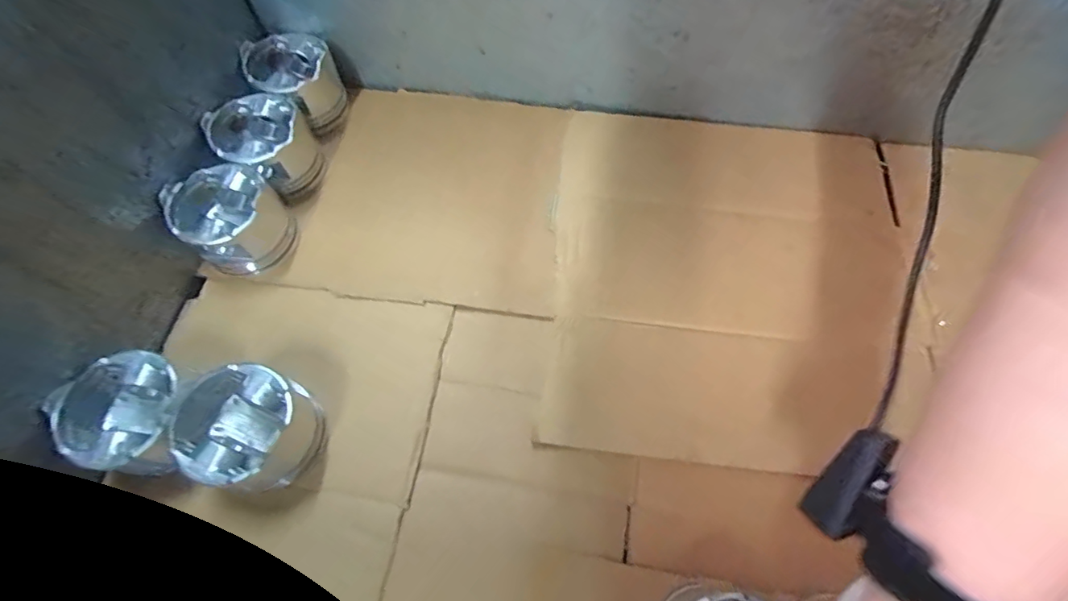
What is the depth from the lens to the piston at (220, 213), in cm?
54.1
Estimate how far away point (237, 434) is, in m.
0.405
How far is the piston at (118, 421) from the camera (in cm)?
43.8
